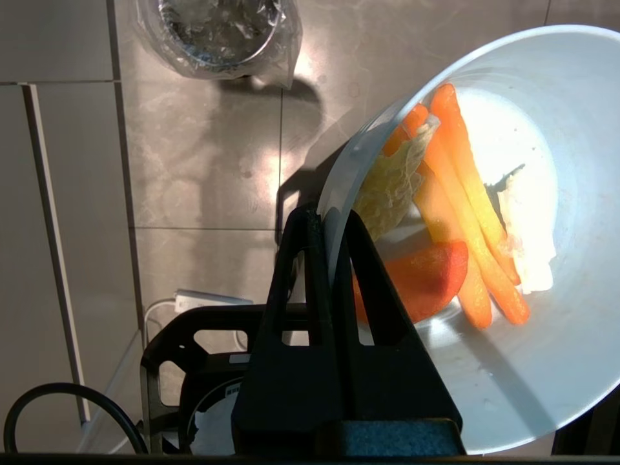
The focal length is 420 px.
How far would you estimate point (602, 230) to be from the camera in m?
0.202

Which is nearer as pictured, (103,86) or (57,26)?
(57,26)

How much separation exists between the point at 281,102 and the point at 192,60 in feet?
1.079

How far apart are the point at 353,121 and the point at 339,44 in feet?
0.560

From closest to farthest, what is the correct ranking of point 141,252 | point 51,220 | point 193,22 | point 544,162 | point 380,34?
point 544,162
point 51,220
point 193,22
point 380,34
point 141,252

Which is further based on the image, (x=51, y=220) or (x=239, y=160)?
(x=239, y=160)

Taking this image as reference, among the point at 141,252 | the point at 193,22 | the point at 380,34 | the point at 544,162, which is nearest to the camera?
the point at 544,162

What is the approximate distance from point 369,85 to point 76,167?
2.141 ft

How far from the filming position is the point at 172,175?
1.011m

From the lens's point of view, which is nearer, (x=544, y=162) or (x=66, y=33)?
(x=544, y=162)

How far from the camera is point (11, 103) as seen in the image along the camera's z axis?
499mm

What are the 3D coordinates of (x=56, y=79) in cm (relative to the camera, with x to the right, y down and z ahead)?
(-38.0, -22.9, 60.8)

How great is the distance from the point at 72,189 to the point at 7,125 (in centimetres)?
18.5

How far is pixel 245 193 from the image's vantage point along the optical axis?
3.432 feet

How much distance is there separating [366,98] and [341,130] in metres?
0.093

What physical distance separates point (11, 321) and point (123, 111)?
0.593 metres

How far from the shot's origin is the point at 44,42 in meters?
0.572

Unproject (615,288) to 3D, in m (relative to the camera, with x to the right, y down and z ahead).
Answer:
(0.138, 0.025, 0.196)

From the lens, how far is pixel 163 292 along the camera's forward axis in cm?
112.0

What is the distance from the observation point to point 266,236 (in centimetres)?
109.4

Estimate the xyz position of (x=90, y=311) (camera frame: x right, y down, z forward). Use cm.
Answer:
(-40.3, 14.5, 74.3)

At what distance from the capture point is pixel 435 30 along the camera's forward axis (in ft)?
3.152

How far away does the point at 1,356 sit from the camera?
48.7 cm
